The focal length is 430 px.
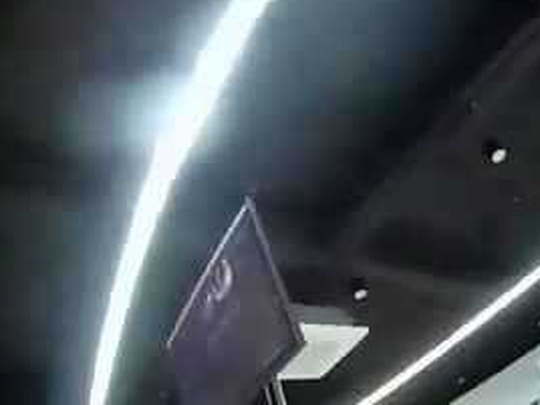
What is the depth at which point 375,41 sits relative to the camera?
2.035m

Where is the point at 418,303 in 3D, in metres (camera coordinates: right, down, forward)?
(1.307, 0.877, 3.525)

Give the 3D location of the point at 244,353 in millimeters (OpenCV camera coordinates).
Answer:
(-58, 304, 832)

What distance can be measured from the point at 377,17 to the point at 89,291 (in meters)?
2.495

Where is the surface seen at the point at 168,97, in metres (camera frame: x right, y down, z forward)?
(-0.530, -0.549, 2.108)

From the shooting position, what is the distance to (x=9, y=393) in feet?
11.120

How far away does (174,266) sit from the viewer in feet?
9.279

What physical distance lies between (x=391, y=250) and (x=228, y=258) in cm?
231.4

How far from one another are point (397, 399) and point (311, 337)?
7.539 feet

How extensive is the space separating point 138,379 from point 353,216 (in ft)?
7.966

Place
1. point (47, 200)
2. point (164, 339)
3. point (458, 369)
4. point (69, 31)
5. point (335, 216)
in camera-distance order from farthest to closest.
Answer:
1. point (458, 369)
2. point (164, 339)
3. point (335, 216)
4. point (47, 200)
5. point (69, 31)

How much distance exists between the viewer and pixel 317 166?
8.220ft

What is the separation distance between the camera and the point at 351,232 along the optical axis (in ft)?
9.418

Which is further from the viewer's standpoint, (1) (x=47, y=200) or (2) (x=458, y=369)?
(2) (x=458, y=369)

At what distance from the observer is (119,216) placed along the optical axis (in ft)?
8.217

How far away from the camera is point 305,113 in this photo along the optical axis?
227.5 cm

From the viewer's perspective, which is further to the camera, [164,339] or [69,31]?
[164,339]

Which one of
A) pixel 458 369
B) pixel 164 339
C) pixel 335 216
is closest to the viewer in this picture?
pixel 335 216

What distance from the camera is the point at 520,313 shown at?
12.840ft

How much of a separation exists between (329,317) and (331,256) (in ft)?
1.818

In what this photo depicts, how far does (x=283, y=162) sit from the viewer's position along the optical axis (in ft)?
8.041

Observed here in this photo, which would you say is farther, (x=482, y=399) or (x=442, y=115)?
(x=482, y=399)

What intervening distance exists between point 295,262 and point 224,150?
105.1cm
